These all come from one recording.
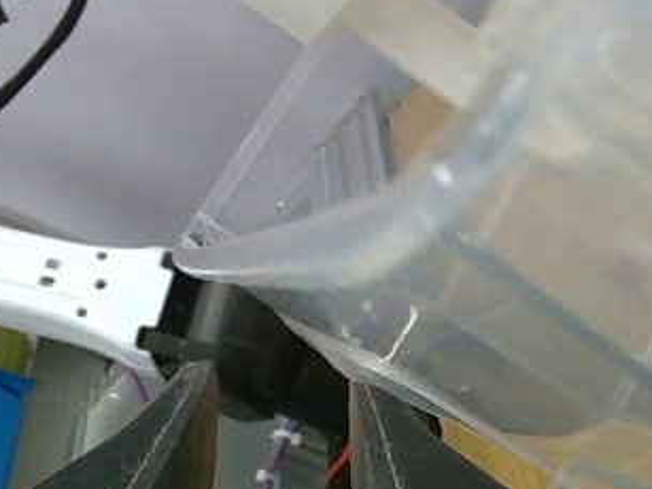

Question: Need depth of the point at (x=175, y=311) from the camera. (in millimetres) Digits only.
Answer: 450

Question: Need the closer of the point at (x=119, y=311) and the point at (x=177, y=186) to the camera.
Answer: point at (x=119, y=311)

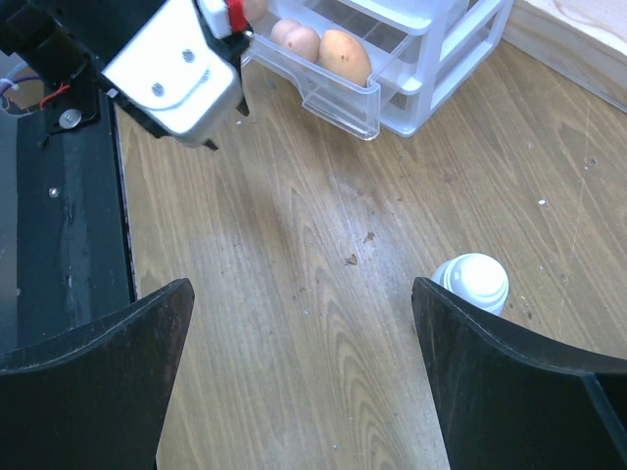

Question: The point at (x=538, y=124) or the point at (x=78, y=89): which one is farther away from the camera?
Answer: point at (x=78, y=89)

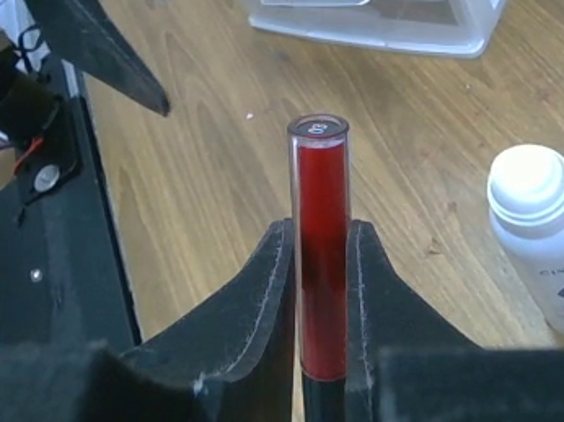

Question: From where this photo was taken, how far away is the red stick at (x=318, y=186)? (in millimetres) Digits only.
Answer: 133

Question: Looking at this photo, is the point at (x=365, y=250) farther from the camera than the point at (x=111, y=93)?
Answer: no

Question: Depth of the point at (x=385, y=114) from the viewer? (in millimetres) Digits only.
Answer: 469

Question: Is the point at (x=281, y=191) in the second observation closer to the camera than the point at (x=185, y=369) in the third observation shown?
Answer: no

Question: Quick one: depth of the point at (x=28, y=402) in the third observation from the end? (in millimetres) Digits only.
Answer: 2263

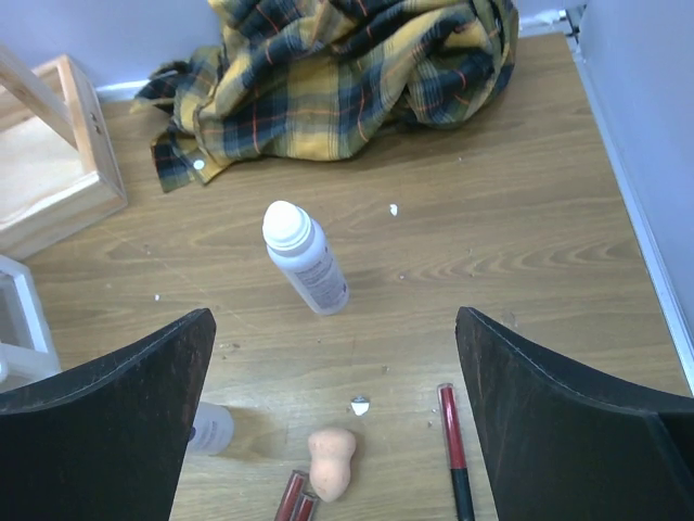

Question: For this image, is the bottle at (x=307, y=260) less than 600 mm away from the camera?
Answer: yes

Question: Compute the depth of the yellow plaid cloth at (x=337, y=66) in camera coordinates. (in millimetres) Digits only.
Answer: 458

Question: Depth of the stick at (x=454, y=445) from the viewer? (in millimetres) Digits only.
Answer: 342

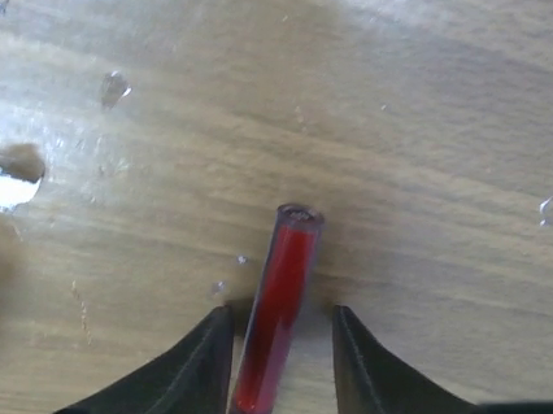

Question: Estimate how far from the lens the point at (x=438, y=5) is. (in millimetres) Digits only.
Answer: 120

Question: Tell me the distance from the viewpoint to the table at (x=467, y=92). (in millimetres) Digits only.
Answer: 127

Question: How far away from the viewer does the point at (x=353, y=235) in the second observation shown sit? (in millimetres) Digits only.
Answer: 377

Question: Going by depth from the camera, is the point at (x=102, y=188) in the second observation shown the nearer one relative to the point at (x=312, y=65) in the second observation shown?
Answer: no

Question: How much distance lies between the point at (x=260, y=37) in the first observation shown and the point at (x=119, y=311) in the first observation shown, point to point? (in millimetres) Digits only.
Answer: 314

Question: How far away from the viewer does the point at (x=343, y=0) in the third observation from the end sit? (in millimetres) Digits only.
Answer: 337

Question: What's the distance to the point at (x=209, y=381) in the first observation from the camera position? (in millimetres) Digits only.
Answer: 137

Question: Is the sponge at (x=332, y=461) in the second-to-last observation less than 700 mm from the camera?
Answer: yes

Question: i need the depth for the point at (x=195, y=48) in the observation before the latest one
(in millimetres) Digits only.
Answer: 555

